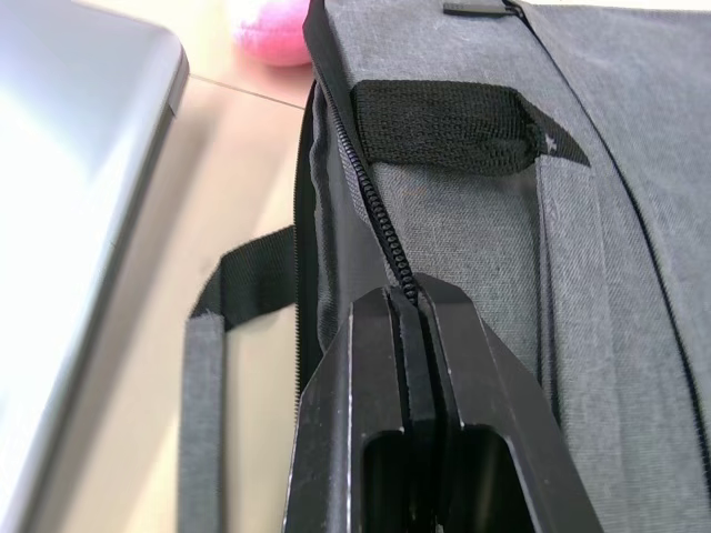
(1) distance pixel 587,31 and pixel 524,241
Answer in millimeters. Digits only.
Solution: 113
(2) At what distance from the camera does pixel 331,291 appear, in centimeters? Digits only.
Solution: 13.0
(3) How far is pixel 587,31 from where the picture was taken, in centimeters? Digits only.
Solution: 16.5
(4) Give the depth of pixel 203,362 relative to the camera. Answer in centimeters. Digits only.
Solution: 18.6
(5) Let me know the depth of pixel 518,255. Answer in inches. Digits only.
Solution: 4.1
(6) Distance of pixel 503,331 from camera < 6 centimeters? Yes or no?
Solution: no
